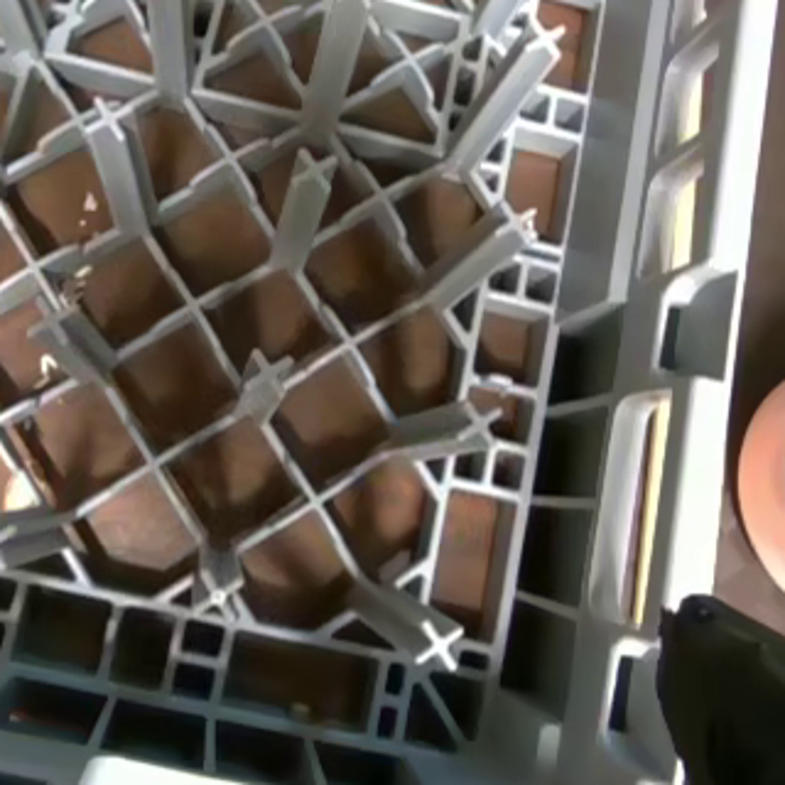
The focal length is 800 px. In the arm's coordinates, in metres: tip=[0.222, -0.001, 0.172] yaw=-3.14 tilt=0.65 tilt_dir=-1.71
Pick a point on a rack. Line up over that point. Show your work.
Rack: at (231, 359)
Spot straight below the gripper: (229, 558)
Gap right in the image ≈ 0.000 m
Gap up in the image ≈ 0.067 m
Image right, in the arm's axes = (cos(yaw), sin(yaw)) = (cos(-3.14), sin(-3.14)) = (-1.000, -0.002)
Image up, in the arm's axes = (-sin(yaw), cos(yaw)) = (0.002, -1.000)
Move = gap right * image right + gap up * image up = 0.000 * (-1.000, -0.002) + 0.067 * (0.002, -1.000) = (0.000, -0.067) m
Target = tip + move = (0.222, -0.001) + (0.000, -0.067) = (0.222, -0.068) m
Distance to move = sqrt(0.000^2 + (-0.067)^2) = 0.067 m
Lined up to begin with (within 0.02 m)? 0.067 >= 0.02, so no
